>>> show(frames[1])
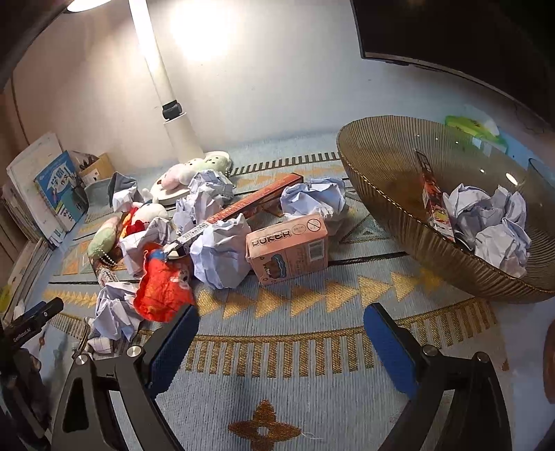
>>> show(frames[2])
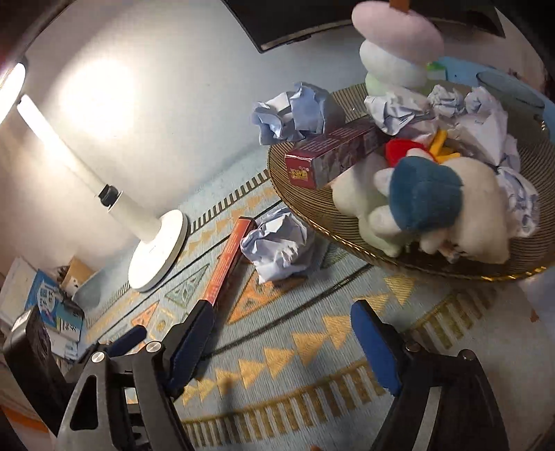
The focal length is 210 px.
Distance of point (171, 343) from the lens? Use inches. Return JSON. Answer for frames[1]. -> {"value_in": 3.0}
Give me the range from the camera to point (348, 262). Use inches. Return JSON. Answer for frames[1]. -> {"value_in": 6.7}
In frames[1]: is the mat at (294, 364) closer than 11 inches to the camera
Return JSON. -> {"value": true}
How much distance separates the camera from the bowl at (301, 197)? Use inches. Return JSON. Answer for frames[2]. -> {"value_in": 5.5}
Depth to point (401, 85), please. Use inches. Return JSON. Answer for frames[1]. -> {"value_in": 11.0}
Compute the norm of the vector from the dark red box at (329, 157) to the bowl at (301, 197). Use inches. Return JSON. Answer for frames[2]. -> {"value_in": 1.6}
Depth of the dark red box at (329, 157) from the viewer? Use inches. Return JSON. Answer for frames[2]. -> {"value_in": 4.1}
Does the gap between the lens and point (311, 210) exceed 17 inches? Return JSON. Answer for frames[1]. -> {"value": false}
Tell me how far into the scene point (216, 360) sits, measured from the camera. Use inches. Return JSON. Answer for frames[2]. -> {"value_in": 6.7}
